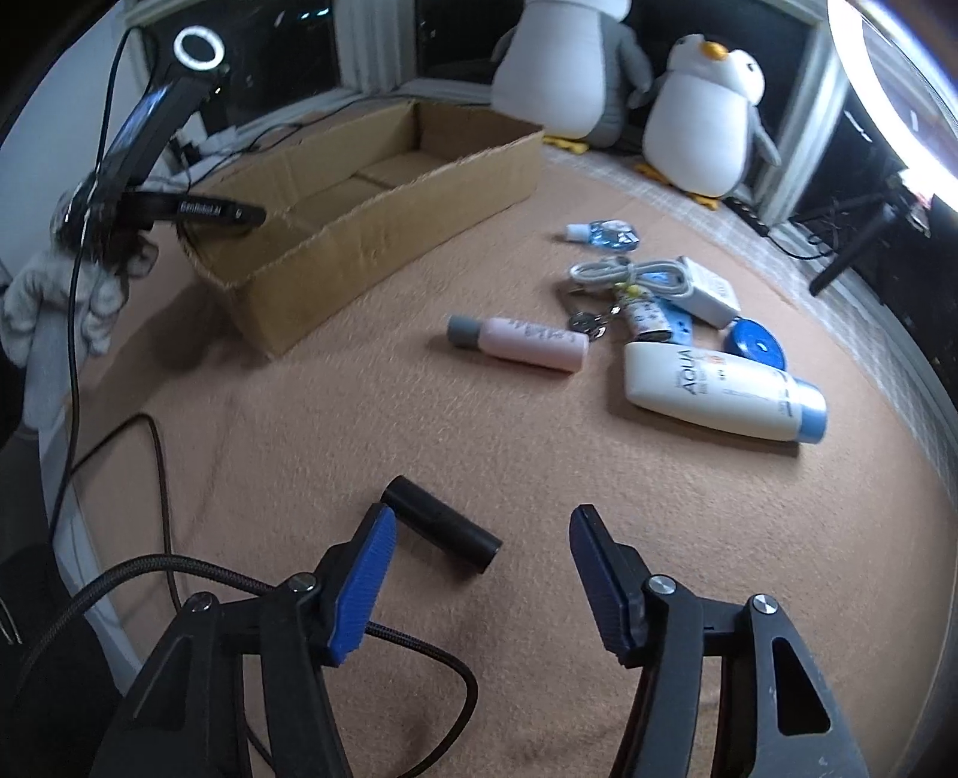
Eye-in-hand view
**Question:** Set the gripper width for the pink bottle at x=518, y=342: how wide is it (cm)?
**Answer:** 2.1 cm

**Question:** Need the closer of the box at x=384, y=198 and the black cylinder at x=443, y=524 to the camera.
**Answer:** the black cylinder

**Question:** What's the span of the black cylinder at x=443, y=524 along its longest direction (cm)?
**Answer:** 5.2 cm

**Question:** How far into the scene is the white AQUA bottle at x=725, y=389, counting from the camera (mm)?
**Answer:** 163 mm

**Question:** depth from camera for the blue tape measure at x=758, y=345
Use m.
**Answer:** 0.196 m

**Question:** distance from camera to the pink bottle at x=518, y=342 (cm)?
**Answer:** 18.0 cm

